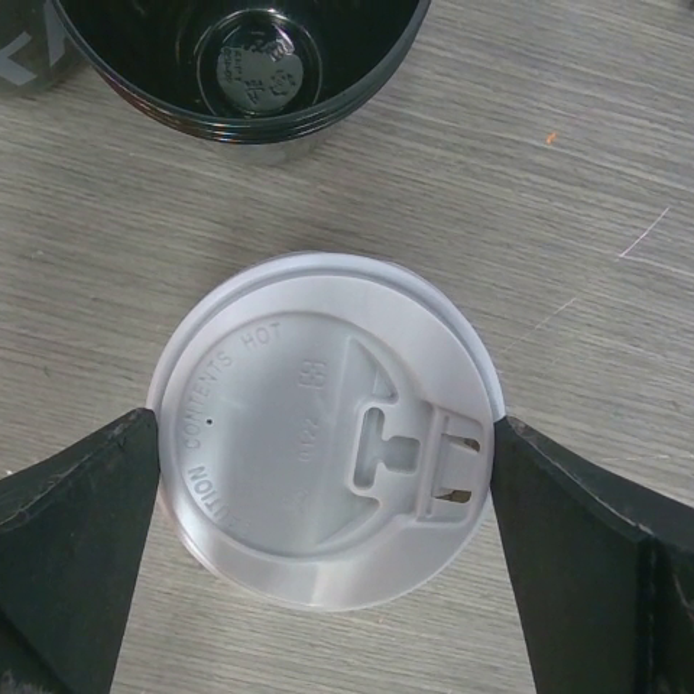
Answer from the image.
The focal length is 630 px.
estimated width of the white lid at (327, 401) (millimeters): 80
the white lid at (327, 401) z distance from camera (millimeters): 144
